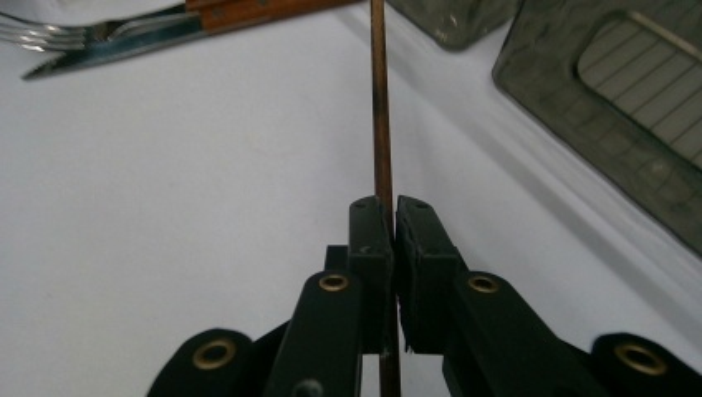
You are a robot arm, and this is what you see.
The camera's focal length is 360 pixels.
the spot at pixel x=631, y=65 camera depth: 121 mm
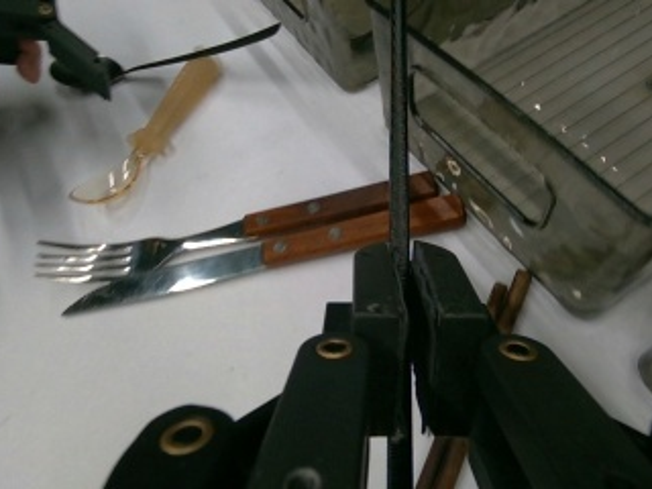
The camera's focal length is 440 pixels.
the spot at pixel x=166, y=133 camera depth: 279 mm
